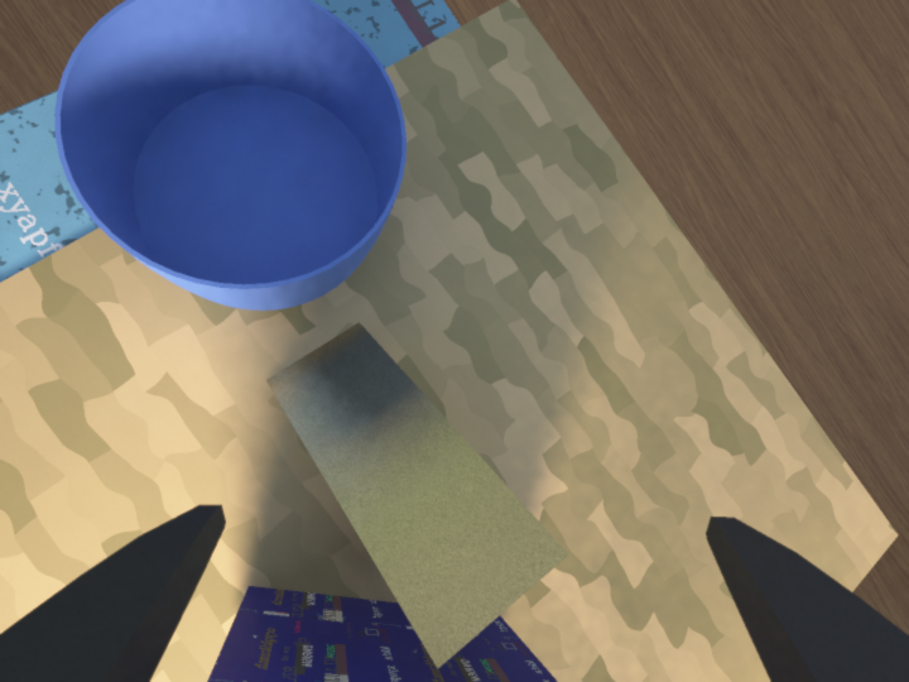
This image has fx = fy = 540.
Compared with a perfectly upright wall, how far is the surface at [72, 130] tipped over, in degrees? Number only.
1
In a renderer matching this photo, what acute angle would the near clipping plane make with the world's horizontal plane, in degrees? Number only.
16
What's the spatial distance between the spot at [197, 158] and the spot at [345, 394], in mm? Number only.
133
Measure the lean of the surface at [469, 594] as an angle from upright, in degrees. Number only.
47
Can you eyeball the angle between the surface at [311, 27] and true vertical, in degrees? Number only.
1
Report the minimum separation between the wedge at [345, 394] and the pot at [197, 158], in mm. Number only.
20
